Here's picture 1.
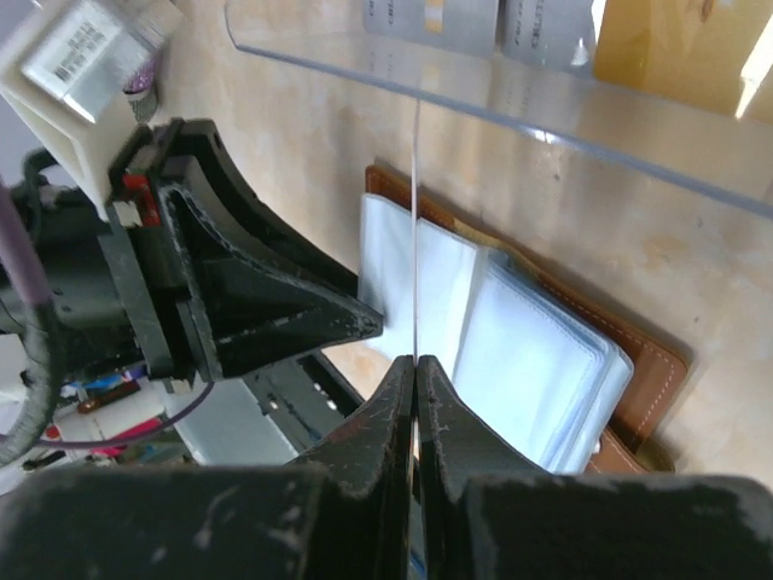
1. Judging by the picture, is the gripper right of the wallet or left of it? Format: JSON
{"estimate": "left"}
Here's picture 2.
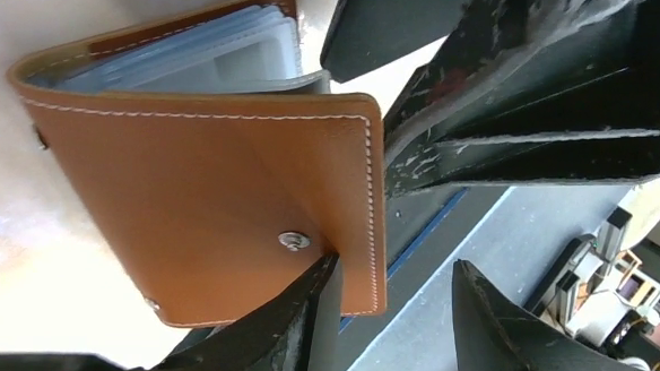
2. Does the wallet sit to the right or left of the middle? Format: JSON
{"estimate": "left"}
